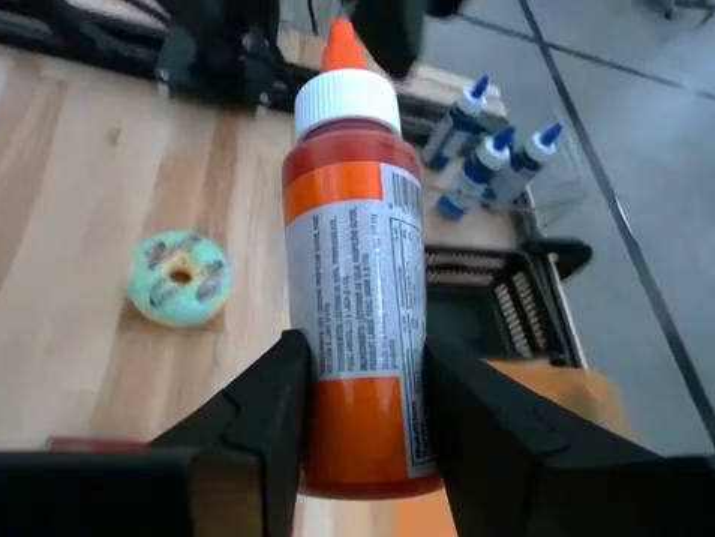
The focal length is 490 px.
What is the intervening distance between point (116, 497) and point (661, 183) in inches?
120.20

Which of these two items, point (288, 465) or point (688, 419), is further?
point (688, 419)

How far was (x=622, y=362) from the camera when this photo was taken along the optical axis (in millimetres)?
1799

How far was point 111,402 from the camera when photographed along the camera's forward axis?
1.084 feet

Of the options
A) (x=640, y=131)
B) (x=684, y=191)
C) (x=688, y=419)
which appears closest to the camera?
(x=688, y=419)

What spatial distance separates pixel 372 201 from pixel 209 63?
0.50 metres

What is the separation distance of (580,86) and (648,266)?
1.32 metres

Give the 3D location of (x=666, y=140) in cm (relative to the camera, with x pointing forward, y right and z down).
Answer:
(290.9, 175.1, -73.0)

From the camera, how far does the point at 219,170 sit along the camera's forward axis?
483 millimetres

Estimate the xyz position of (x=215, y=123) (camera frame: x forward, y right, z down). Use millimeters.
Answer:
(516, -154, -156)

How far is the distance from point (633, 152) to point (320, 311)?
3.06 m

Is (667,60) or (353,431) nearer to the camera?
(353,431)

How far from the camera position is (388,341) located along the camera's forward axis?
96 mm

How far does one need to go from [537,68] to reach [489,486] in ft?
10.60

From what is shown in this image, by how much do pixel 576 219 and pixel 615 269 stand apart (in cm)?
26.3

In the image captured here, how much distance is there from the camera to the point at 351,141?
4.19 inches

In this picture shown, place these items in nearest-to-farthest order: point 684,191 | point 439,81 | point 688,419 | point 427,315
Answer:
point 427,315, point 439,81, point 688,419, point 684,191

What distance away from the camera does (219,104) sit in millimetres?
536

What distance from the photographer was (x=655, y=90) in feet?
10.70

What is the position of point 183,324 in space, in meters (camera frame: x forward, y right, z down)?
(0.369, -0.135, 0.044)

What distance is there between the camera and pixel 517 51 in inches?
115.51

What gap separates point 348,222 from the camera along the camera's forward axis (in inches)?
4.00

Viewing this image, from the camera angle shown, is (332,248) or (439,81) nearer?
(332,248)
